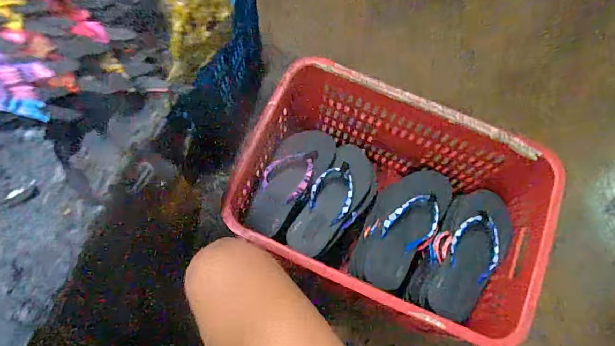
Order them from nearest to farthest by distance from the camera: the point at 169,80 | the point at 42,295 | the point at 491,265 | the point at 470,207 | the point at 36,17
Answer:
the point at 36,17 < the point at 42,295 < the point at 169,80 < the point at 491,265 < the point at 470,207

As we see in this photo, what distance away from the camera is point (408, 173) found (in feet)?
2.77

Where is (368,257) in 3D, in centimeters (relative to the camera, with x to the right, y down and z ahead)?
(11.9, 16.6, 76.7)

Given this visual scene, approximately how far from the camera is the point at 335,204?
0.81m

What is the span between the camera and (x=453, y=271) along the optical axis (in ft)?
2.37

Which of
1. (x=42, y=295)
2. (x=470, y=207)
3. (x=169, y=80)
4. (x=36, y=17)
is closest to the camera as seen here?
(x=36, y=17)

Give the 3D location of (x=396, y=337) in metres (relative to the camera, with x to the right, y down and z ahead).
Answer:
(0.135, 0.249, 0.596)

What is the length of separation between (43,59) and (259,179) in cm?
50.2

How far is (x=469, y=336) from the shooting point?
596mm

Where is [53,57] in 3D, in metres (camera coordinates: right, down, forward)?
(-0.194, -0.088, 0.294)

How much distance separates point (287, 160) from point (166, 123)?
0.39 m

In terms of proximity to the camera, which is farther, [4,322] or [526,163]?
[526,163]

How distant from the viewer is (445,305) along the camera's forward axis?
718 mm

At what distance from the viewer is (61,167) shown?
34.0cm

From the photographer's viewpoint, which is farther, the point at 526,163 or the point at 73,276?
the point at 526,163

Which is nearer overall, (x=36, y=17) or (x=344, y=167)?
(x=36, y=17)

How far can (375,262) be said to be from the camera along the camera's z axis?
0.75 meters

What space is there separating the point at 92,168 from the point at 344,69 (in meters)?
0.50

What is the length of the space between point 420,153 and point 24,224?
707 millimetres

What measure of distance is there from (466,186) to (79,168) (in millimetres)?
690

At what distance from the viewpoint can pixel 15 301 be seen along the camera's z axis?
1.025 ft

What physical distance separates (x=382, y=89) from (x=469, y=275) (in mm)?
371

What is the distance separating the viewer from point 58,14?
0.29 meters
